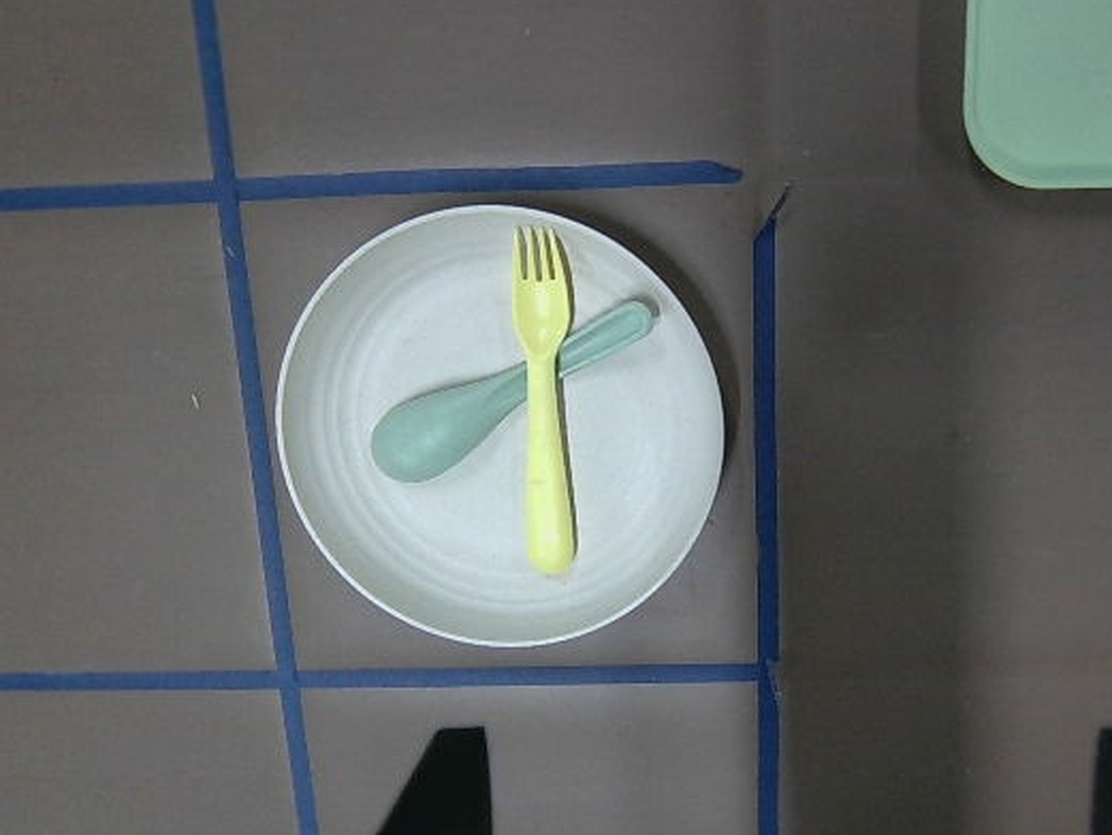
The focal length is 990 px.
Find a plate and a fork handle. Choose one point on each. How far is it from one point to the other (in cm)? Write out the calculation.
Plate: pixel (410, 319), depth ≈ 45.5 cm
Fork handle: pixel (547, 475), depth ≈ 46.1 cm
Difference in the image plane ≈ 9.5 cm
Depth difference = 46.1 - 45.5 = 0.6 cm
Straight-line distance = sqrt(difference in the image plane^2 + depth difference^2) = sqrt(9.5^2 + 0.6^2) = 9.5 cm
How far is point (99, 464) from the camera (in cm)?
47.4
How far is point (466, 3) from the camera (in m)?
0.427
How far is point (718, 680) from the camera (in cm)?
49.0
